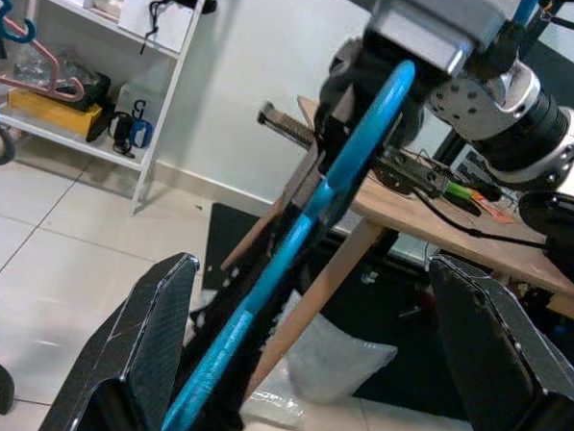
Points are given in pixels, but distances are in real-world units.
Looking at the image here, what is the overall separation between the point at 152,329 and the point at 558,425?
73 mm

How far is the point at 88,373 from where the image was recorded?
67 millimetres

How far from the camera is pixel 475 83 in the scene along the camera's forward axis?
262mm

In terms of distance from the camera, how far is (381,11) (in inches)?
6.18

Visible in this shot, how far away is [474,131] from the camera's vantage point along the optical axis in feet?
0.97

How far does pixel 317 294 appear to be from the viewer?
2.805 feet

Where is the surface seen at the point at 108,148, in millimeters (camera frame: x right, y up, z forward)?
(-582, 218, 1250)

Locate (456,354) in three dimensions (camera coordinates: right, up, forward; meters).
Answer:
(0.039, -0.032, 0.089)

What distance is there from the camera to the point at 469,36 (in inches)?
6.13

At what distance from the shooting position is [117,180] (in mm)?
1406

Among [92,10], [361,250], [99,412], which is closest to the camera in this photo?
[99,412]

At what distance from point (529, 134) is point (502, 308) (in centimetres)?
25.3

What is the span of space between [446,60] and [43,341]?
1.03 m

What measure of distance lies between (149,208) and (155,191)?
121 millimetres

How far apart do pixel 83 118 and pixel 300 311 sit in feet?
2.94

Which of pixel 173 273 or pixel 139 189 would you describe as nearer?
pixel 173 273

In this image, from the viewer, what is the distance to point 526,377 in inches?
2.66

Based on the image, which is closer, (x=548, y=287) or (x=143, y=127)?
(x=548, y=287)

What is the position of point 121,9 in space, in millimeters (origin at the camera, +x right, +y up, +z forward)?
(-467, 582, 1082)

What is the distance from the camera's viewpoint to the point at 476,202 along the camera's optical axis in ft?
3.17

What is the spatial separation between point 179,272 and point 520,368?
0.243ft

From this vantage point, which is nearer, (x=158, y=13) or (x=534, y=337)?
(x=534, y=337)

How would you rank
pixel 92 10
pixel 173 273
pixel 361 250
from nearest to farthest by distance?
pixel 173 273 → pixel 361 250 → pixel 92 10
